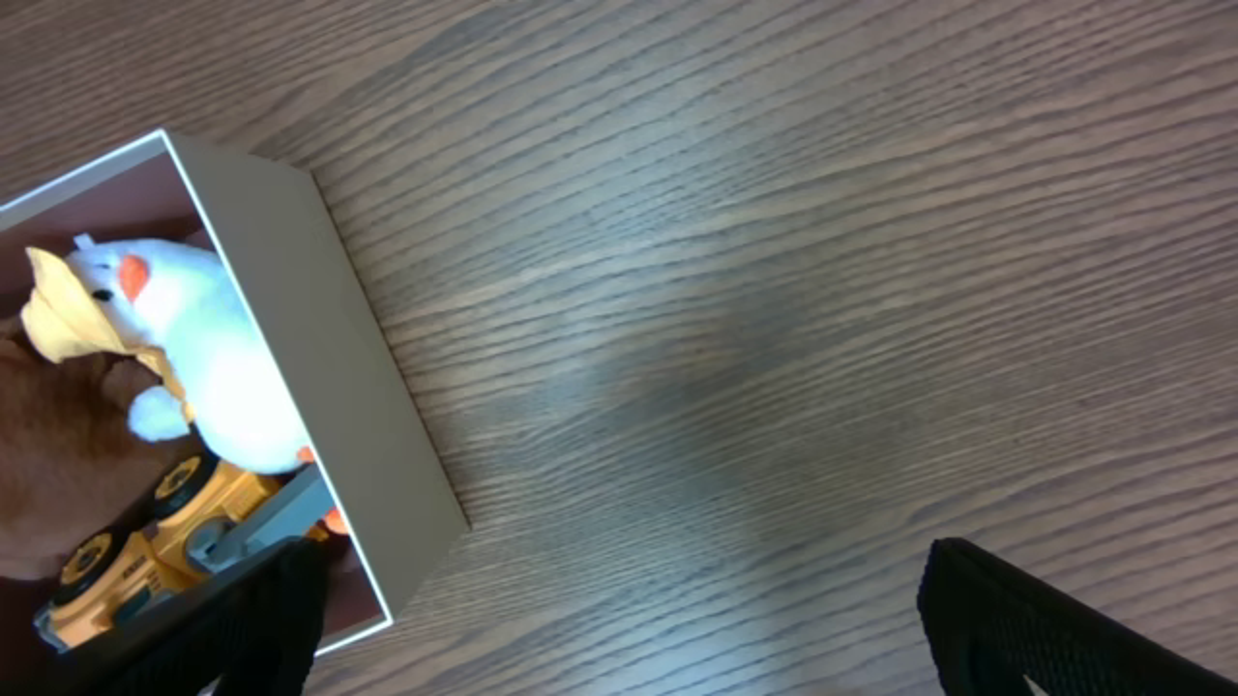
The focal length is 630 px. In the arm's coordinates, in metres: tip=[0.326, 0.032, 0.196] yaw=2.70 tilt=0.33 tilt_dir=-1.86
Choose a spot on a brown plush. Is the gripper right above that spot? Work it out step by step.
Brown plush: pixel (80, 466)
Where the gripper would land: (638, 374)
Error right in the image: about -0.226 m
Error up in the image: about -0.033 m
Image right, in the arm's axes = (cos(yaw), sin(yaw)) = (cos(2.70), sin(2.70)) = (-0.904, 0.427)
Image up, in the arm's axes = (-sin(yaw), cos(yaw)) = (-0.427, -0.904)
Move = error right * image right + error up * image up = -0.226 * (-0.904, 0.427) + (-0.033) * (-0.427, -0.904) = (0.218, -0.067) m
Target = tip + move = (0.326, 0.032) + (0.218, -0.067) = (0.544, -0.035) m
Distance to move = sqrt(0.218^2 + (-0.067)^2) = 0.228 m
Lined up (within 0.02 m)? 0.228 >= 0.02, so no
